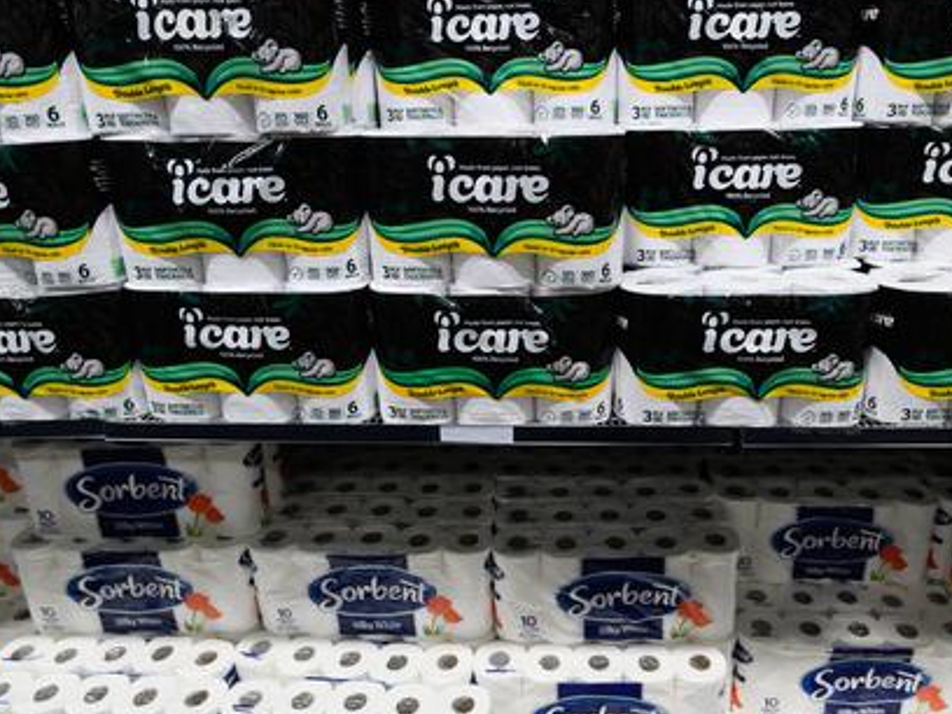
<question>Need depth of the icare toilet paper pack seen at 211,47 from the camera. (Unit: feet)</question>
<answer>The camera is 3.7 ft from the icare toilet paper pack seen at 211,47.</answer>
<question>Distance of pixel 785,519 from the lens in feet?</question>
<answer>It's about 4.9 ft away.</answer>
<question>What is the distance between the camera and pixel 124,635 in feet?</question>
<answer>Close to 4.9 ft.</answer>
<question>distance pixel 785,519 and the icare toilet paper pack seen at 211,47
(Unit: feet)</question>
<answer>Somewhere around 3.5 ft.</answer>
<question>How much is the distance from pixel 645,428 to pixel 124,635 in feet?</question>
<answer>Around 2.9 ft.</answer>
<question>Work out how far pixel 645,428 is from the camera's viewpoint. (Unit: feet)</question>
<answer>That's 4.1 ft.</answer>
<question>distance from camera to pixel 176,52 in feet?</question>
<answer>About 3.7 ft from the camera.</answer>
